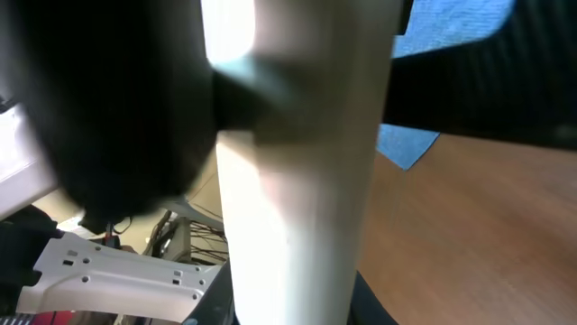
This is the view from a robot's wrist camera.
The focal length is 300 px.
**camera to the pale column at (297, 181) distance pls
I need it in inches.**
around 2.1 in

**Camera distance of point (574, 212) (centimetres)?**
around 27.5 cm

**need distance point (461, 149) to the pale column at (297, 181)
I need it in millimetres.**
around 405 mm

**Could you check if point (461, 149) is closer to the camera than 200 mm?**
no

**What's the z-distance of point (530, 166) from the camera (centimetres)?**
around 31.8 cm

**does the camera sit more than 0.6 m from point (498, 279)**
no

